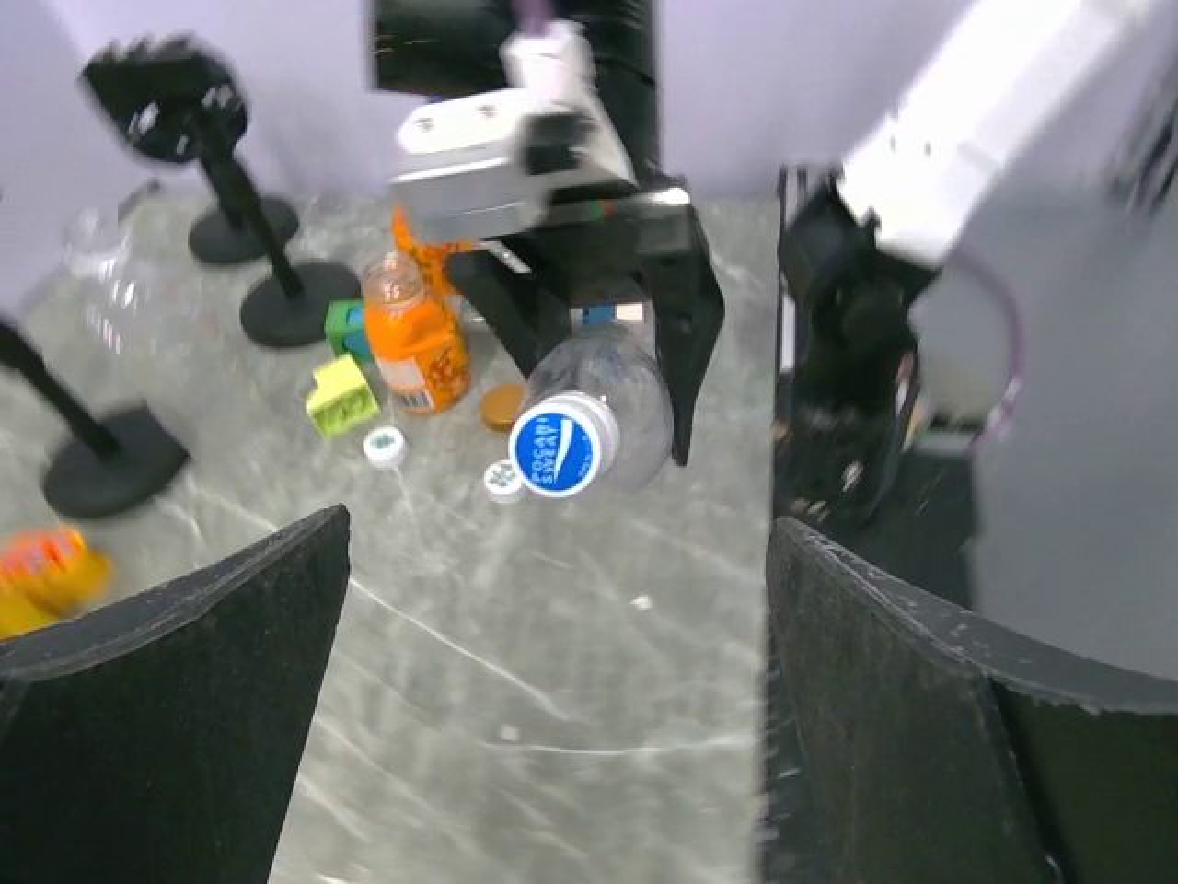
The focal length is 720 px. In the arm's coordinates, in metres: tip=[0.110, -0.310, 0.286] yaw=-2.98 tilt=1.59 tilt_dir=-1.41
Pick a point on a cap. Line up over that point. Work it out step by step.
Cap: at (562, 446)
Going straight down, the gripper lands at: (644, 840)
Offset right in the image ≈ -0.008 m
Offset up in the image ≈ 0.058 m
Image right, in the arm's axes = (cos(yaw), sin(yaw)) = (cos(-2.98), sin(-2.98)) = (-0.987, -0.161)
Image up, in the arm's axes = (-sin(yaw), cos(yaw)) = (0.161, -0.987)
Move = offset right * image right + offset up * image up = -0.008 * (-0.987, -0.161) + 0.058 * (0.161, -0.987) = (0.017, -0.056) m
Target = tip + move = (0.110, -0.310) + (0.017, -0.056) = (0.127, -0.366) m
Length of the move = sqrt(0.017^2 + (-0.056)^2) = 0.059 m
Already lined up (within 0.02 m)? 0.059 >= 0.02, so no
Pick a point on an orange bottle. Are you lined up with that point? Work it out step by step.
Orange bottle: at (411, 323)
Going straight down, the gripper lands at: (644, 840)
Offset right in the image ≈ -0.142 m
Offset up in the image ≈ 0.298 m
Image right, in the arm's axes = (cos(yaw), sin(yaw)) = (cos(-2.98), sin(-2.98)) = (-0.987, -0.161)
Image up, in the arm's axes = (-sin(yaw), cos(yaw)) = (0.161, -0.987)
Move = offset right * image right + offset up * image up = -0.142 * (-0.987, -0.161) + 0.298 * (0.161, -0.987) = (0.188, -0.271) m
Target = tip + move = (0.110, -0.310) + (0.188, -0.271) = (0.298, -0.581) m
Length of the move = sqrt(0.188^2 + (-0.271)^2) = 0.330 m
Lined up (within 0.02 m)? 0.330 >= 0.02, so no
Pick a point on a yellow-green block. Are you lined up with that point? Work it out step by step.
Yellow-green block: at (341, 404)
Going straight down, the gripper lands at: (644, 840)
Offset right in the image ≈ -0.213 m
Offset up in the image ≈ 0.288 m
Image right, in the arm's axes = (cos(yaw), sin(yaw)) = (cos(-2.98), sin(-2.98)) = (-0.987, -0.161)
Image up, in the arm's axes = (-sin(yaw), cos(yaw)) = (0.161, -0.987)
Move = offset right * image right + offset up * image up = -0.213 * (-0.987, -0.161) + 0.288 * (0.161, -0.987) = (0.257, -0.250) m
Target = tip + move = (0.110, -0.310) + (0.257, -0.250) = (0.367, -0.560) m
Length of the move = sqrt(0.257^2 + (-0.250)^2) = 0.359 m
Lined up (within 0.02 m)? 0.359 >= 0.02, so no
